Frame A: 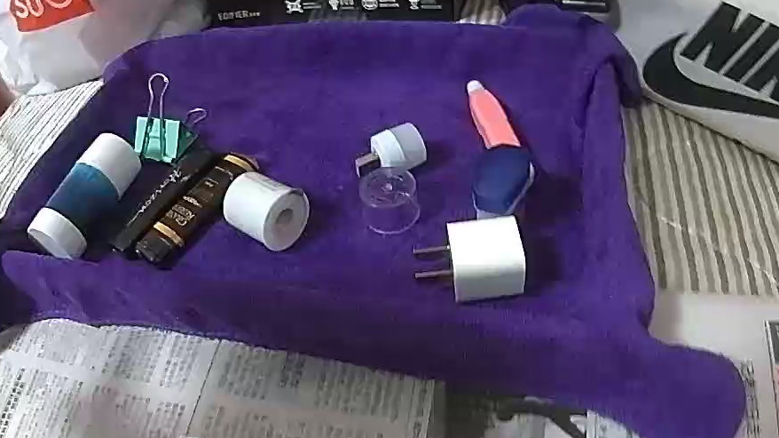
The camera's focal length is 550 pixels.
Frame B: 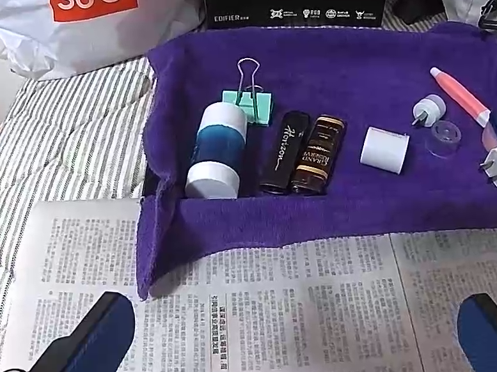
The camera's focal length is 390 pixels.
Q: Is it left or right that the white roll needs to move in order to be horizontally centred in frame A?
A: right
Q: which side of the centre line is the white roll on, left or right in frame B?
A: right
